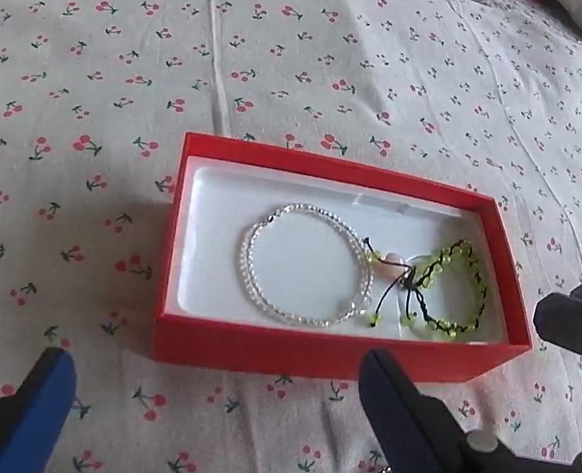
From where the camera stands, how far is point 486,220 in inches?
9.41

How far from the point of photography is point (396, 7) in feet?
1.29

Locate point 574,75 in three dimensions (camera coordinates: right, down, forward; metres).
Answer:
(0.383, -0.205, 0.460)

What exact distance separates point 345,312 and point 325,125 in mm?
146

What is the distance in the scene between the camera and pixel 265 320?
7.07 inches

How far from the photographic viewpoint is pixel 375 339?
166 mm

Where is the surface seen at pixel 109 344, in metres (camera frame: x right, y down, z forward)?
(-0.081, 0.050, 0.182)

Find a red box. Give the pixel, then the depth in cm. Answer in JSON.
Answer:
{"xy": [324, 349], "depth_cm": 17.1}

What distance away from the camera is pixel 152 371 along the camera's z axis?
7.23 inches

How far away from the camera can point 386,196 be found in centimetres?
22.8

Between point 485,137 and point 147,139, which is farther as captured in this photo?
point 485,137

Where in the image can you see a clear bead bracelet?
[305,267]

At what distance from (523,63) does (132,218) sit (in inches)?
19.00

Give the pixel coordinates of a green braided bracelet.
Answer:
(451, 292)

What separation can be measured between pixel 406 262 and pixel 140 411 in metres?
0.15

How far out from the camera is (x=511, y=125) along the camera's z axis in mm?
397

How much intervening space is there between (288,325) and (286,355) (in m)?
0.01

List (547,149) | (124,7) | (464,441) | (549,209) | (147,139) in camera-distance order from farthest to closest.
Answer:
(547,149) > (549,209) > (124,7) > (147,139) > (464,441)

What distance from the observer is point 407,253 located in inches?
8.75

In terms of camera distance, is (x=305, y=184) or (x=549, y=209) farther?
(x=549, y=209)
